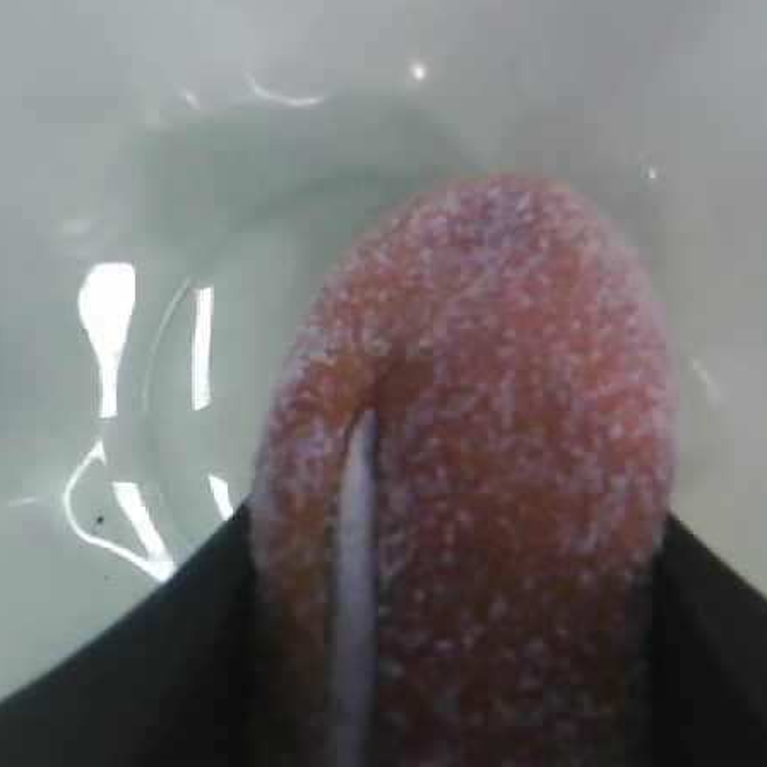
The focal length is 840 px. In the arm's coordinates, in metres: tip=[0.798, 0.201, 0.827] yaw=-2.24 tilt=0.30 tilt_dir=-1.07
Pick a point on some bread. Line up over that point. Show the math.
Bread: at (485, 442)
Where the gripper would land: (450, 550)
Offset right in the image ≈ 0.000 m
Offset up in the image ≈ 0.022 m
Image right, in the arm's axes = (cos(yaw), sin(yaw)) = (cos(-2.24), sin(-2.24)) = (-0.620, -0.784)
Image up, in the arm's axes = (-sin(yaw), cos(yaw)) = (0.784, -0.620)
Move = offset right × image right + offset up × image up = 0.000 × (-0.620, -0.784) + 0.022 × (0.784, -0.620) = (0.017, -0.014) m
Target = tip + move = (0.798, 0.201) + (0.017, -0.014) = (0.815, 0.187) m
Length of the move = √(0.017² + (-0.014)²) = 0.022 m
Lined up before the move (within 0.02 m)? 0.022 ≥ 0.02, so no
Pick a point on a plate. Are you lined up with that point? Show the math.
Plate: at (93, 151)
Where the gripper would land: (450, 550)
Offset right in the image ≈ -0.053 m
Offset up in the image ≈ 0.057 m
Image right, in the arm's axes = (cos(yaw), sin(yaw)) = (cos(-2.24), sin(-2.24)) = (-0.620, -0.784)
Image up, in the arm's axes = (-sin(yaw), cos(yaw)) = (0.784, -0.620)
Move = offset right × image right + offset up × image up = -0.053 × (-0.620, -0.784) + 0.057 × (0.784, -0.620) = (0.078, 0.006) m
Target = tip + move = (0.798, 0.201) + (0.078, 0.006) = (0.876, 0.207) m
Length of the move = √(0.078² + 0.006²) = 0.078 m
Lined up (within 0.02 m)? 0.078 ≥ 0.02, so no
